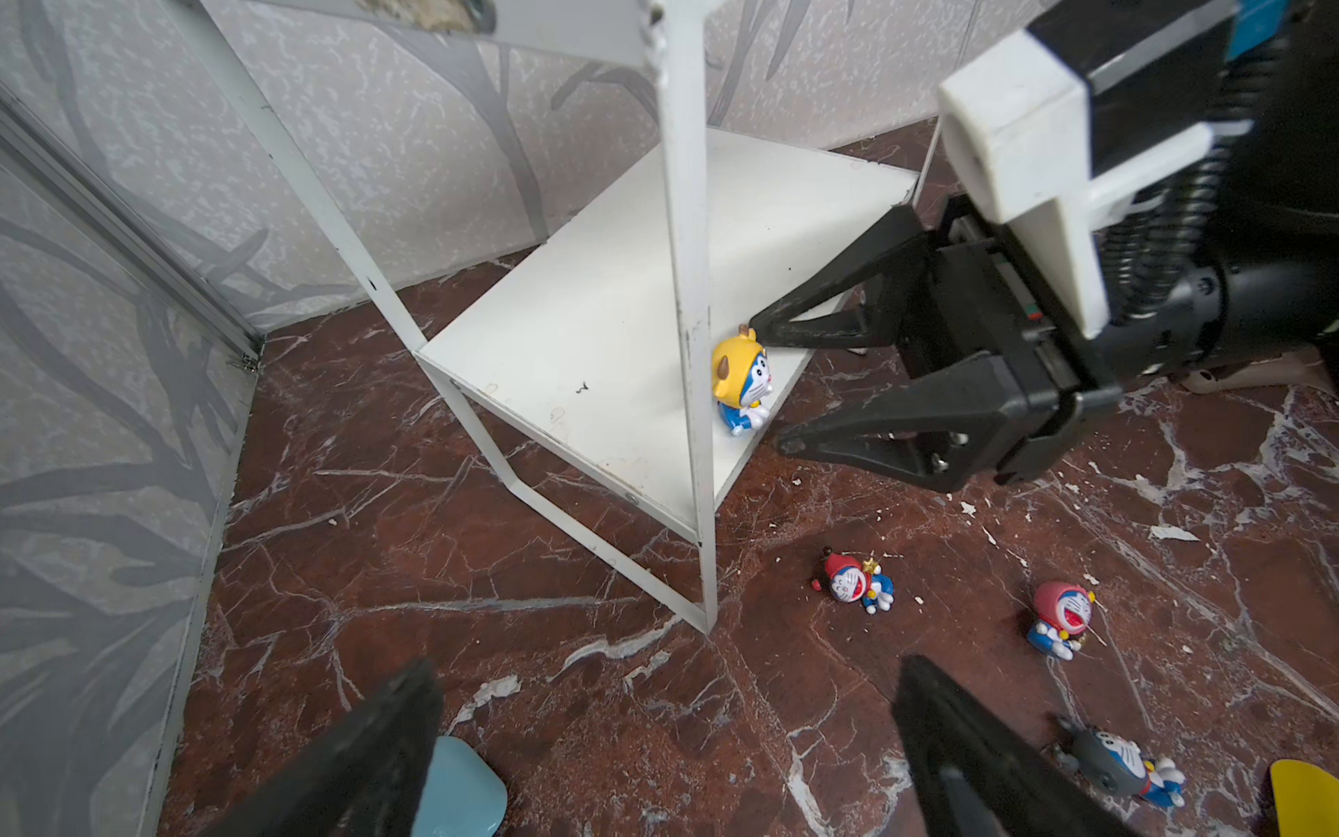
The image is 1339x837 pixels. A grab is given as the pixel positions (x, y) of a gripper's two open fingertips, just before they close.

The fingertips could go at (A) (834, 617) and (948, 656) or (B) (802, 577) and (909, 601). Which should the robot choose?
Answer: B

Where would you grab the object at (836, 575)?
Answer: [[845, 623], [858, 556]]

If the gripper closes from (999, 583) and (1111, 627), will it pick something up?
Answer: Yes

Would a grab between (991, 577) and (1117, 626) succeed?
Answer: Yes

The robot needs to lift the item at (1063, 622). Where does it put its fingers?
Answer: [[1008, 606], [1103, 649]]

